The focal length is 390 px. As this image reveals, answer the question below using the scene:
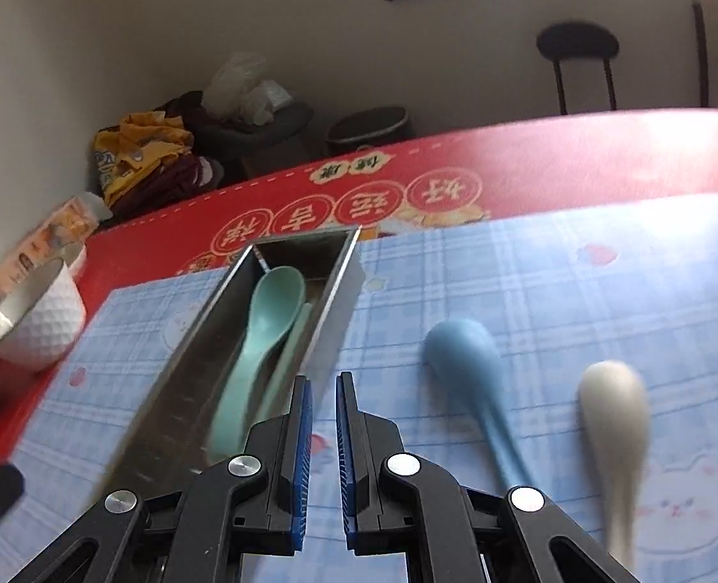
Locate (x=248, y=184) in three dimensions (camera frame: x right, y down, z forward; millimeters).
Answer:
(-152, -150, 522)

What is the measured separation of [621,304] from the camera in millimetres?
200

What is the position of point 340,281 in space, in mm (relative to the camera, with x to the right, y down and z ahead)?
(-11, -6, 242)

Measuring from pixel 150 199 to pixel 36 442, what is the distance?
569 mm

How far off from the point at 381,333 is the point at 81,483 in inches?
9.55

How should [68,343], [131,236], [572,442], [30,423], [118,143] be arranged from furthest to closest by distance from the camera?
[118,143] > [131,236] > [68,343] > [30,423] > [572,442]

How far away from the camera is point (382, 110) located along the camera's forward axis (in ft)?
3.477

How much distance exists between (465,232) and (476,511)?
9.83 inches

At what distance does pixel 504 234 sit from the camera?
27.9 cm

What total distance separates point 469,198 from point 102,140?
92.6cm

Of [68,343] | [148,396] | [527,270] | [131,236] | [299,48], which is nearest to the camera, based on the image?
[148,396]

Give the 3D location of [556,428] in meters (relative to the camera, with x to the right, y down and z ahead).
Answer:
(0.095, 0.064, 0.163)

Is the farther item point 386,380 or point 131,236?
point 131,236

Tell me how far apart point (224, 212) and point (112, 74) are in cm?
84.6

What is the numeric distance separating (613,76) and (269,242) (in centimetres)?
121.0

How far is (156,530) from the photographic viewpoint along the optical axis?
2.24 inches

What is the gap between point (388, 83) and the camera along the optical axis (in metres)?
1.039

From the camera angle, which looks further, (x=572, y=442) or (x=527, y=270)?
(x=527, y=270)

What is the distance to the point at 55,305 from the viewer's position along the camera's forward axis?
0.323m

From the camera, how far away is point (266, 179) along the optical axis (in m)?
0.512

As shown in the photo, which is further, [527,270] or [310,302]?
[310,302]

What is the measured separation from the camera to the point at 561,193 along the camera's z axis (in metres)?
0.297

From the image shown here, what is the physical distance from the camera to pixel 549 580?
0.043m
